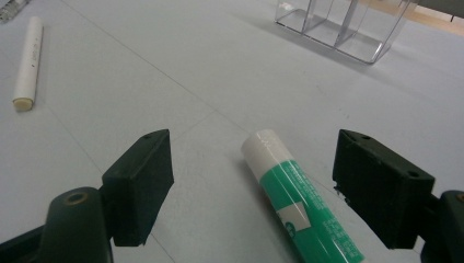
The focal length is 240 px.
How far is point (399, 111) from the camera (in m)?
0.203
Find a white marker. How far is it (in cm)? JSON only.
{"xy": [26, 82], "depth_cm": 19.2}
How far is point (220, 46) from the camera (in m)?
0.257
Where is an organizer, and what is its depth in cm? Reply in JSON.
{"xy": [357, 25], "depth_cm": 24.1}
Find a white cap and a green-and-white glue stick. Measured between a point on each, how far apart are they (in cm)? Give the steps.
White cap: at (265, 150), depth ≈ 14.1 cm
Green-and-white glue stick: at (326, 246), depth ≈ 11.0 cm
Difference in the image plane ≈ 4.8 cm
Depth difference = 14.1 − 11.0 = 3.1 cm
Distance = √(difference in the image plane² + depth difference²) = √(4.8² + 3.1²) = 5.7 cm
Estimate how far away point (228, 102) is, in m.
0.202
